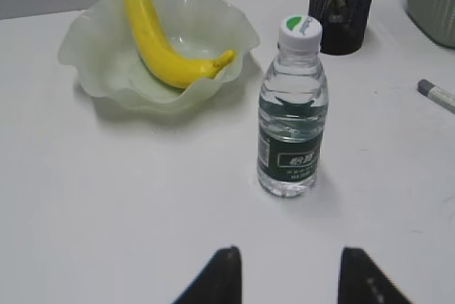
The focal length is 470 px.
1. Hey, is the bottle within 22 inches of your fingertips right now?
Yes.
